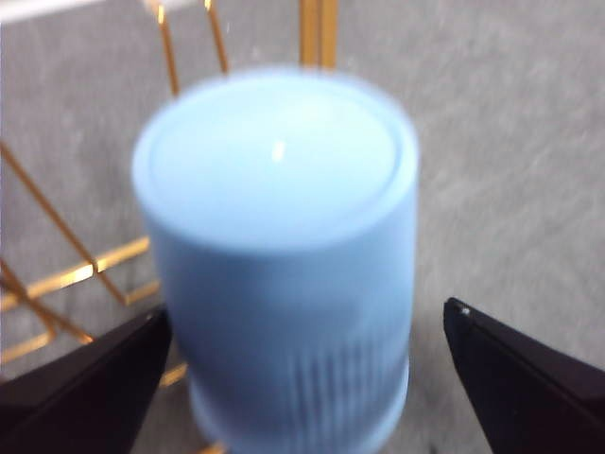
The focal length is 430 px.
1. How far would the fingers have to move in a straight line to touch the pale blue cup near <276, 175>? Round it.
6 cm
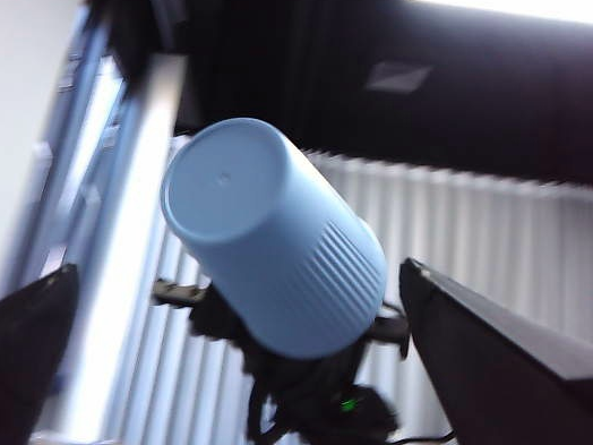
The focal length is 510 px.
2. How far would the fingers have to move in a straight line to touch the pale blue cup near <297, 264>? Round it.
5 cm
